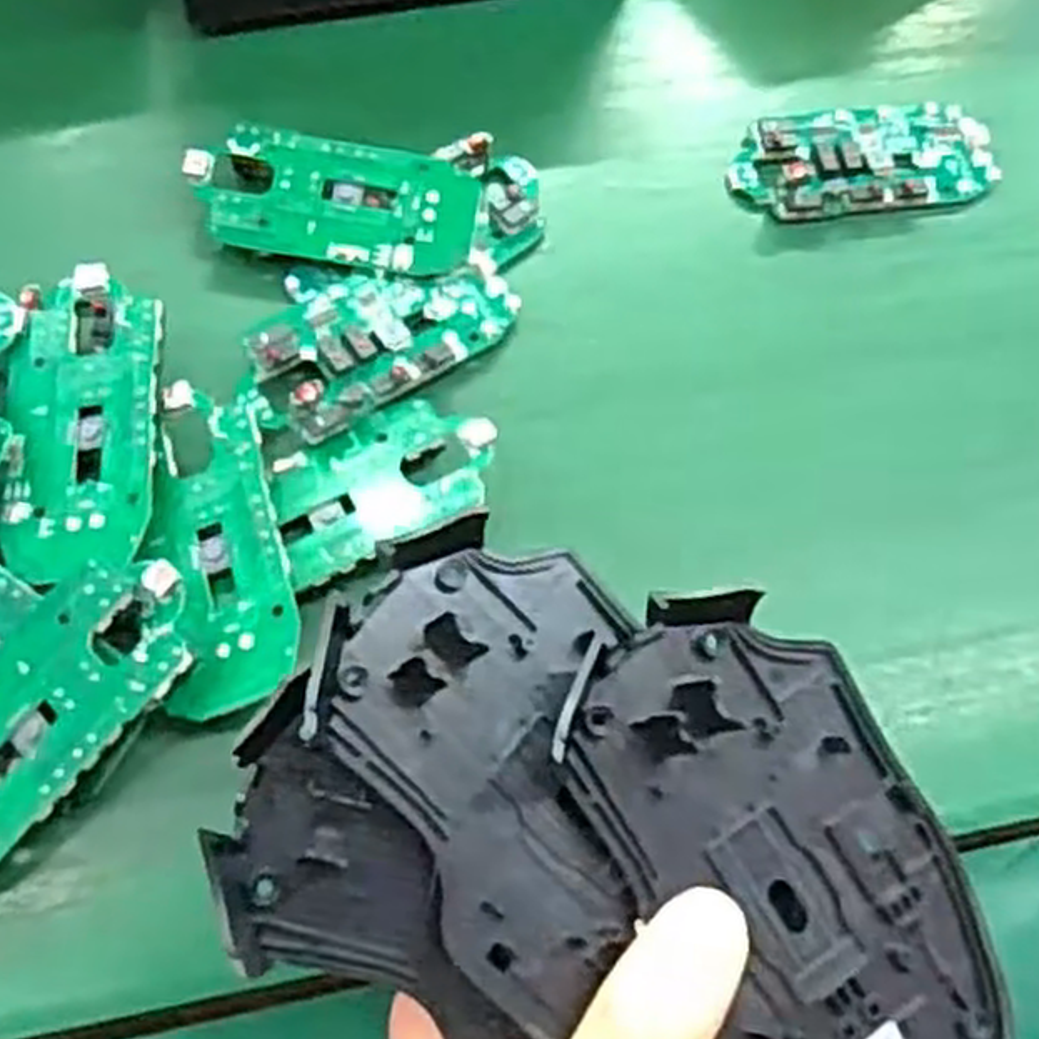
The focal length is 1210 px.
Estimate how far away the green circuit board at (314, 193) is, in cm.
41.4
